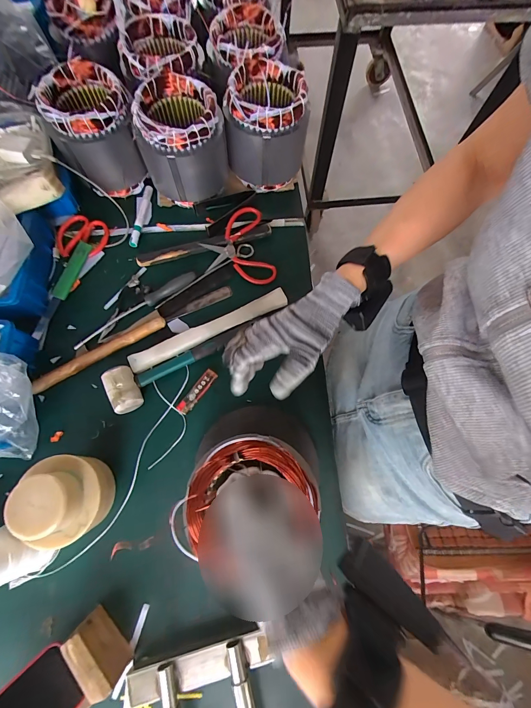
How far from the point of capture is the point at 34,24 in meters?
0.544

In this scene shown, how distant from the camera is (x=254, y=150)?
1.799 ft

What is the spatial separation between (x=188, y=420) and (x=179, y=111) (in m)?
0.529

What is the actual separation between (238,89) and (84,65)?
24.8cm

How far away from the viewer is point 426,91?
6.018 feet

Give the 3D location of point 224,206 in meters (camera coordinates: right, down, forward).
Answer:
(-0.084, -0.300, 0.621)

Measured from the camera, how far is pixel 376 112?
1707 millimetres

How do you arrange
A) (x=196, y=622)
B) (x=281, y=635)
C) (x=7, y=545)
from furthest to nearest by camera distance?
1. (x=196, y=622)
2. (x=7, y=545)
3. (x=281, y=635)

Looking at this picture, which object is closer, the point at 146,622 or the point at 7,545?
the point at 7,545

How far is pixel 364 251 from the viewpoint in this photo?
32.1cm

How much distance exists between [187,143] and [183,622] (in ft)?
2.371

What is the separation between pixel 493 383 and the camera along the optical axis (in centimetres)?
24.5

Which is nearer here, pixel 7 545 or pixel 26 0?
pixel 7 545

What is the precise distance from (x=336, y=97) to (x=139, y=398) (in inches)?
42.18

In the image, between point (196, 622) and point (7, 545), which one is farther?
point (196, 622)

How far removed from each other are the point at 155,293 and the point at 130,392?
0.628ft

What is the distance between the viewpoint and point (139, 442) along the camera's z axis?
1.675 feet

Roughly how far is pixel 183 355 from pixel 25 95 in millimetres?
527

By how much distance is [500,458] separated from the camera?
23.9cm

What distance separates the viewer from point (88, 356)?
0.525 m

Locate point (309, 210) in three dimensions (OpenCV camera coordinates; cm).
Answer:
(19.0, -62.8, 133.1)

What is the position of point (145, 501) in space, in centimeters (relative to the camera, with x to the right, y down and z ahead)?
(-19.0, 23.4, 48.4)

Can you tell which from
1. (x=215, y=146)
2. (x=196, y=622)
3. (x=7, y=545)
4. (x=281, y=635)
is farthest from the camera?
(x=215, y=146)
